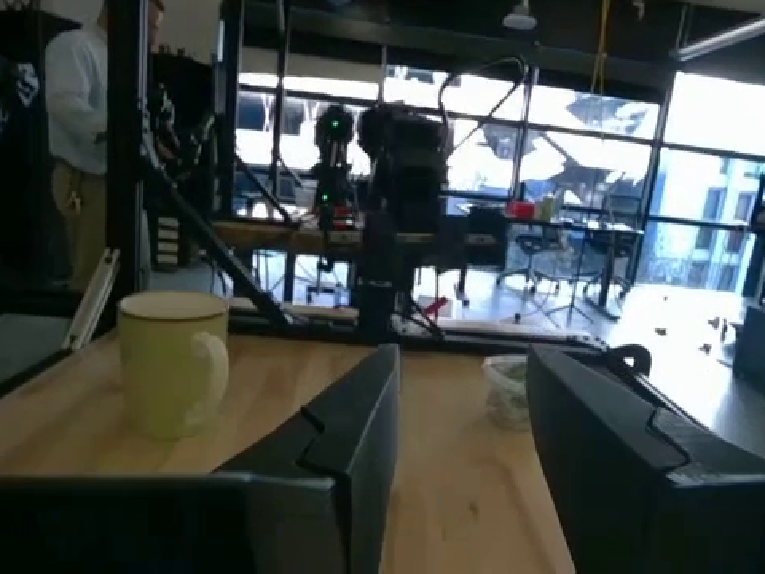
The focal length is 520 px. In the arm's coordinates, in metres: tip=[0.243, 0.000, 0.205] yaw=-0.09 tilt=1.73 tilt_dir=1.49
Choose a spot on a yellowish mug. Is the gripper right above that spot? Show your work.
Yellowish mug: at (171, 321)
Spot straight below the gripper: below the picture
Gap right in the picture ≈ -0.218 m
Gap up in the picture ≈ 0.318 m
Picture right, in the arm's axes = (cos(yaw), sin(yaw)) = (cos(-0.09), sin(-0.09)) = (0.996, -0.090)
Picture up, in the arm's axes = (-sin(yaw), cos(yaw)) = (0.090, 0.996)
Move = gap right × picture right + gap up × picture up = -0.218 × (0.996, -0.090) + 0.318 × (0.090, 0.996) = (-0.189, 0.336) m
Target = tip + move = (0.243, 0.000) + (-0.189, 0.336) = (0.054, 0.336) m
Distance to move = √((-0.189)² + 0.336²) = 0.386 m
Lined up (within 0.02 m)? 0.386 ≥ 0.02, so no
